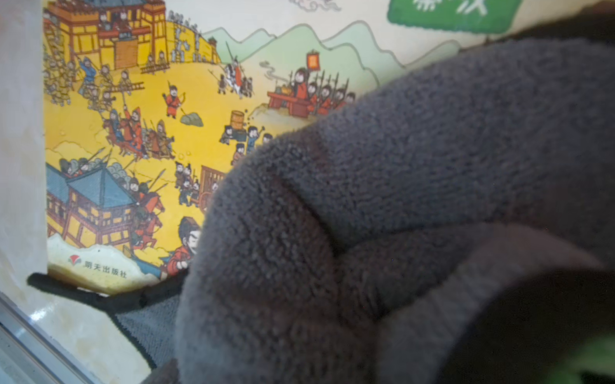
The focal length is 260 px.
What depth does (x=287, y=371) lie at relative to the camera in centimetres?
4.8

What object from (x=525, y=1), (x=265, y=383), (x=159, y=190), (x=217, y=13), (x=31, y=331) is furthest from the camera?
(x=31, y=331)

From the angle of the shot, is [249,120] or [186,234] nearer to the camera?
[249,120]

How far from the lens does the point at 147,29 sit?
10.9 centimetres

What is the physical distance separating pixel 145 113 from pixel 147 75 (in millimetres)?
16

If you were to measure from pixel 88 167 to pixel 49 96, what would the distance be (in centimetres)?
4.3

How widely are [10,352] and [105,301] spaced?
17.8 cm

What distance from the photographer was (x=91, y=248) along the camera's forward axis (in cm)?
15.1

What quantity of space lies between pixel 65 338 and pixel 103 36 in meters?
0.20

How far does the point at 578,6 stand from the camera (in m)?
0.07

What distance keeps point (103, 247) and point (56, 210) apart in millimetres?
43

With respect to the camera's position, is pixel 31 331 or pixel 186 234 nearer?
pixel 186 234

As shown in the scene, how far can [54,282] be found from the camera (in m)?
0.17

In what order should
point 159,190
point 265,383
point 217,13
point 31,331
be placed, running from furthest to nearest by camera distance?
1. point 31,331
2. point 159,190
3. point 217,13
4. point 265,383

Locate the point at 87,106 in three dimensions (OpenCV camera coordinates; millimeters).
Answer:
(-114, -41, 129)

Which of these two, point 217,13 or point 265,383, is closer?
point 265,383

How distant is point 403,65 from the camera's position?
0.08 meters

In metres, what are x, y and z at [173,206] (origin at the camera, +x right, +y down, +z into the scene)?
(-0.066, 0.007, 0.124)

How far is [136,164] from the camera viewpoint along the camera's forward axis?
0.13 m

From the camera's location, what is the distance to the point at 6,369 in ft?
0.75

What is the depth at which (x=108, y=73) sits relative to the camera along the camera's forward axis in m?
0.12

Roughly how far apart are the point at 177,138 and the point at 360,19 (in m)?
0.09

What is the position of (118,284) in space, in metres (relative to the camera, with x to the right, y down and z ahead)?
(-0.113, 0.052, 0.149)
